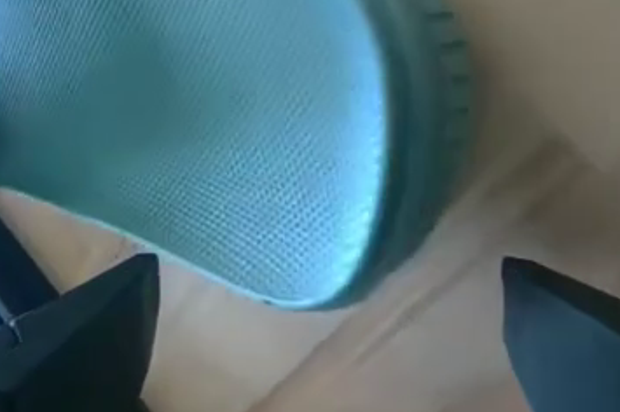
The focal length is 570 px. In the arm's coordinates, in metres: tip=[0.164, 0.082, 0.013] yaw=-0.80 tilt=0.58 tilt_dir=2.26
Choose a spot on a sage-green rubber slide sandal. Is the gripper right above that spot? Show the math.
Sage-green rubber slide sandal: at (186, 114)
Spot straight below the gripper: (345, 281)
Error right in the picture ~ -0.044 m
Error up in the picture ~ 0.028 m
Picture right, in the arm's axes = (cos(yaw), sin(yaw)) = (cos(-0.80), sin(-0.80)) = (0.697, -0.717)
Picture up, in the arm's axes = (-sin(yaw), cos(yaw)) = (0.717, 0.697)
Move = error right * picture right + error up * picture up = -0.044 * (0.697, -0.717) + 0.028 * (0.717, 0.697) = (-0.011, 0.051) m
Goal = tip + move = (0.164, 0.082) + (-0.011, 0.051) = (0.153, 0.133) m
Length of the move = sqrt((-0.011)**2 + 0.051**2) = 0.052 m
Lined up (within 0.02 m)? 0.052 >= 0.02, so no
